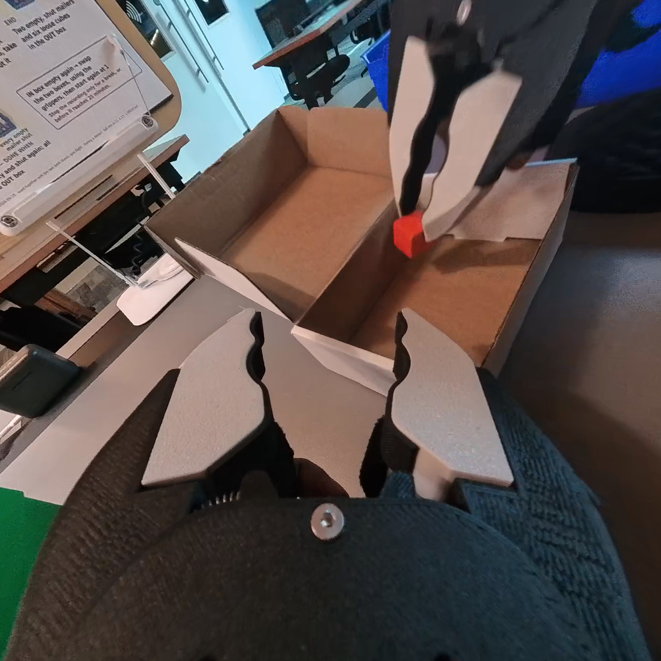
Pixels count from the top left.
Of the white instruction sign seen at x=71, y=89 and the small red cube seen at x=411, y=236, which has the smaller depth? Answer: The small red cube is nearer the lens.
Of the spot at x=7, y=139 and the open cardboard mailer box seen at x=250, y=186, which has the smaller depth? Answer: The open cardboard mailer box seen at x=250, y=186 is nearer the lens.
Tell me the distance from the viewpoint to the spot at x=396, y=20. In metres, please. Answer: About 0.136 metres.
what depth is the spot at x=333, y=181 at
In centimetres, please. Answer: 24.1 centimetres, roughly.
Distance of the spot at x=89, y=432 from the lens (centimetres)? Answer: Approximately 29.2 centimetres.
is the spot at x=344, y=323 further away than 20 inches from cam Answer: No.
